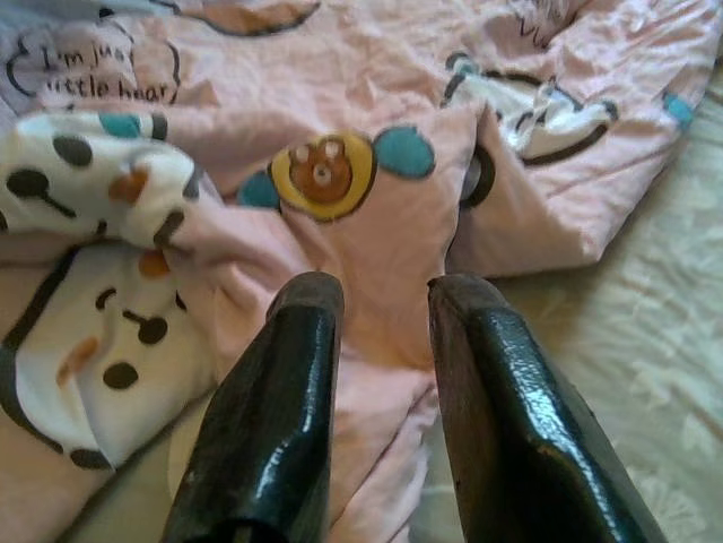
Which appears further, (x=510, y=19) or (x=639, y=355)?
(x=510, y=19)

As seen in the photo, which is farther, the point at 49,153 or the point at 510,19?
the point at 510,19

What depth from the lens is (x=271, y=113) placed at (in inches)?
12.94

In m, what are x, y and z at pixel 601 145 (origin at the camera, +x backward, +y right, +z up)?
(-0.411, 0.224, 0.113)

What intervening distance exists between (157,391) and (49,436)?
0.055m

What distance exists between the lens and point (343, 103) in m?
0.418

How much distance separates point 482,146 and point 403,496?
0.747ft

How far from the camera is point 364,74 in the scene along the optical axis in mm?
443

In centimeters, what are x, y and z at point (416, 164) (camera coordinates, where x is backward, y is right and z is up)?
(-27.8, 3.5, 6.3)

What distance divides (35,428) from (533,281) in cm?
35.6

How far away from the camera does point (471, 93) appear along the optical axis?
458mm

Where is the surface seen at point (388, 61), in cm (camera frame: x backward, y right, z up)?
(-45.2, 3.0, 20.8)

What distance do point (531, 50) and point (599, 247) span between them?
1.093 feet

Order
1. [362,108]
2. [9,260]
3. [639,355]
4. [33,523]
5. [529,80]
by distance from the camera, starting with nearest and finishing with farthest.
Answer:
[33,523] → [9,260] → [639,355] → [362,108] → [529,80]

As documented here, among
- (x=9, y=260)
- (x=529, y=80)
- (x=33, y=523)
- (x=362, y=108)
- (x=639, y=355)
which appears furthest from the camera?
(x=529, y=80)

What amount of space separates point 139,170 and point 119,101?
14.7 cm

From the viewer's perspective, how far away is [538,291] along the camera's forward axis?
0.372 metres

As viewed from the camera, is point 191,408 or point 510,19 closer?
point 191,408

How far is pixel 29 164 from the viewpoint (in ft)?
0.785

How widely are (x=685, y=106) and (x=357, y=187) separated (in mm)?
389

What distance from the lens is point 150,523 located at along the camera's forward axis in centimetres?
24.7

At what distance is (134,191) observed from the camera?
0.841 ft

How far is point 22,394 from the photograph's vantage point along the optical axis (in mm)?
245
